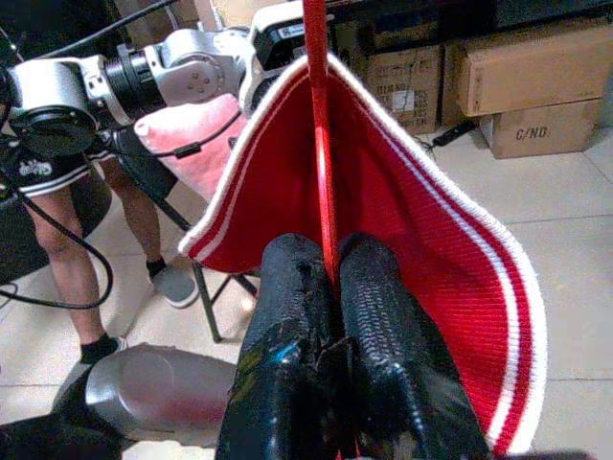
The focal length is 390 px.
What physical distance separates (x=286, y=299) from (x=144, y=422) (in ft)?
1.182

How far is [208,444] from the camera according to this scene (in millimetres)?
422

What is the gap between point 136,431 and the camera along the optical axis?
355 mm

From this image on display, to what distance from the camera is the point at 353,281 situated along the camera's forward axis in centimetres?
7.2

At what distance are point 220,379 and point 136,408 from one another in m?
0.105

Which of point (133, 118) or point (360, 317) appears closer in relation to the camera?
point (360, 317)

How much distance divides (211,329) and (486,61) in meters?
1.114

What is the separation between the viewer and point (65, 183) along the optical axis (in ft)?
3.010

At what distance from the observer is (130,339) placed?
1164 mm

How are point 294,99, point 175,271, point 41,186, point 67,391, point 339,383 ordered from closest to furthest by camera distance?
point 339,383 < point 294,99 < point 67,391 < point 41,186 < point 175,271

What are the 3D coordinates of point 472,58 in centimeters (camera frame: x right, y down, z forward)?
(49.6, -50.4, 117.5)

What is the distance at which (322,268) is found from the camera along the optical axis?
0.257 feet

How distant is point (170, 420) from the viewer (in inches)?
14.56

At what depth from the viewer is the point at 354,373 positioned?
0.197ft

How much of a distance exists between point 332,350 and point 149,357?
38.0cm

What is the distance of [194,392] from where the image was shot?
0.396 meters

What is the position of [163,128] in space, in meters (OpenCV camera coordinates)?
(-0.283, -0.185, 0.743)

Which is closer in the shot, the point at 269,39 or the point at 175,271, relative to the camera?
the point at 269,39

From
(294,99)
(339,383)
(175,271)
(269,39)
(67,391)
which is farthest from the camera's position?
(175,271)

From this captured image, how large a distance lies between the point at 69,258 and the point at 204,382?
781 millimetres

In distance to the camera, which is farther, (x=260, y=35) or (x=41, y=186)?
(x=41, y=186)

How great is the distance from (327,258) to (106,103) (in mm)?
343

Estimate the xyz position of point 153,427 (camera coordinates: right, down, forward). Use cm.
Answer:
(-14.6, 19.0, 35.8)
